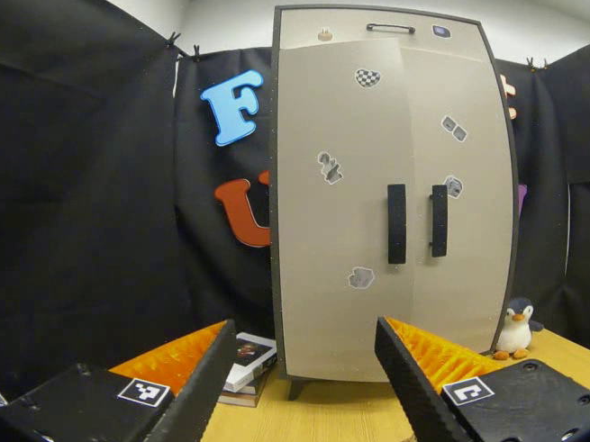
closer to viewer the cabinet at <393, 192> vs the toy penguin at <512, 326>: The cabinet
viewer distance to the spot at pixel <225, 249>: 1146 millimetres
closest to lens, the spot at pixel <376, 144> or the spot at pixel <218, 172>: The spot at pixel <376, 144>
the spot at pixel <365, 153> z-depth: 458 millimetres
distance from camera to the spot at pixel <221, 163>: 1097 millimetres
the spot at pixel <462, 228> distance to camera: 479 millimetres
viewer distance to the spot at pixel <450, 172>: 465 millimetres
